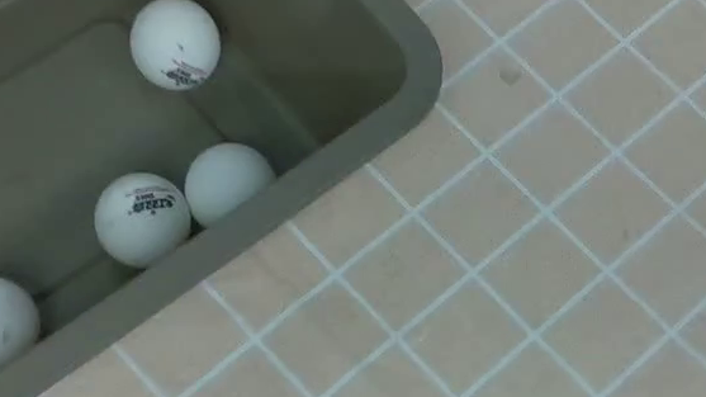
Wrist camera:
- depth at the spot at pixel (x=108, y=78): 53.6cm
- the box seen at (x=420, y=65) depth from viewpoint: 44.9cm
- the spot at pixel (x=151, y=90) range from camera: 53.6cm
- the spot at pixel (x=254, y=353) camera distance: 48.6cm
